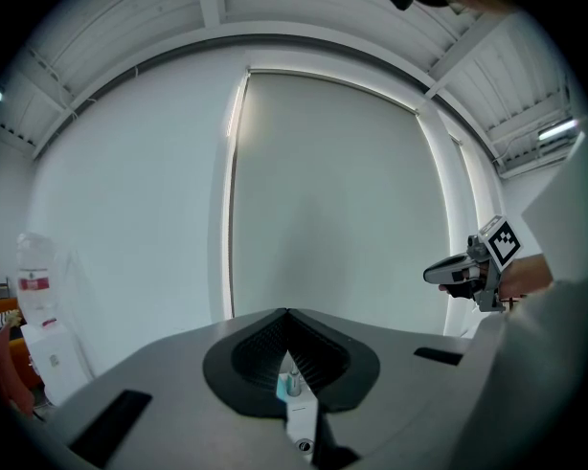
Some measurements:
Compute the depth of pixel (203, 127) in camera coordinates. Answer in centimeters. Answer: 44.7
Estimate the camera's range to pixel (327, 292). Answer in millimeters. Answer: 610
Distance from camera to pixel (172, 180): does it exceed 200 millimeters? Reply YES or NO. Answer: YES.
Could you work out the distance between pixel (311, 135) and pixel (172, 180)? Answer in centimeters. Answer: 69.3
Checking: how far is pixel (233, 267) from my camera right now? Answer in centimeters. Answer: 56.0
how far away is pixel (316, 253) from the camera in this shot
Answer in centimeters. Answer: 62.2
